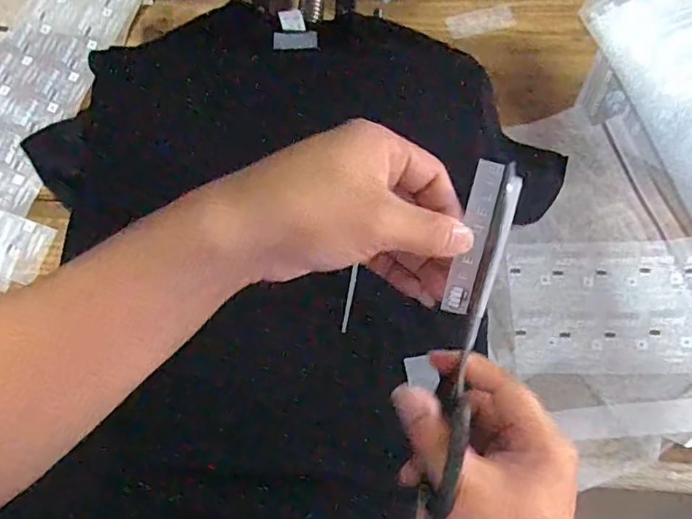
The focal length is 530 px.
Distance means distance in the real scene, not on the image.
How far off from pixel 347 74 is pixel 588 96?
0.305 meters

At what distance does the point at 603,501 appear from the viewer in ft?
3.084

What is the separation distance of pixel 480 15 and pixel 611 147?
25.6cm

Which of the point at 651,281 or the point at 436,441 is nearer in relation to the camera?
the point at 436,441

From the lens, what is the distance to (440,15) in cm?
74.8

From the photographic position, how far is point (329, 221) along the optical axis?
23.1 cm

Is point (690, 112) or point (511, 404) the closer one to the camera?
point (511, 404)

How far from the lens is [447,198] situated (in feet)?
0.922

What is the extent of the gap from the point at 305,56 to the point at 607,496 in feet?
2.932

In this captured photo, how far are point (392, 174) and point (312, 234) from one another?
2.43 inches

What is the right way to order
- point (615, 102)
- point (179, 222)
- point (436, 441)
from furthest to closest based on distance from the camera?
point (615, 102), point (436, 441), point (179, 222)

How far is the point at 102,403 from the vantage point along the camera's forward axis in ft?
0.864

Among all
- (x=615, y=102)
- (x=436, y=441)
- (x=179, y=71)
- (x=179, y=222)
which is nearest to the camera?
(x=179, y=222)

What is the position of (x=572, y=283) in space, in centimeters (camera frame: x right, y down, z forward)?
(26.8, 2.8, 63.0)

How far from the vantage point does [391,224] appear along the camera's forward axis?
0.796 feet

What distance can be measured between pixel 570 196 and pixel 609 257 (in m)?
0.087

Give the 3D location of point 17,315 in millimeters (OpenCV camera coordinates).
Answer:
(-146, 25, 234)

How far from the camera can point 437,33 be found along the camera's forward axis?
73.4cm

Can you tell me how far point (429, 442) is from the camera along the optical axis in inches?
10.62

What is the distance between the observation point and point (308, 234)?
23.4 cm

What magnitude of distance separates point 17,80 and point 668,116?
811mm

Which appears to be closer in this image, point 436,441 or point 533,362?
point 436,441

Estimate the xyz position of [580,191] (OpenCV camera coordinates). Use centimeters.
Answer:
(29.2, -8.4, 66.6)
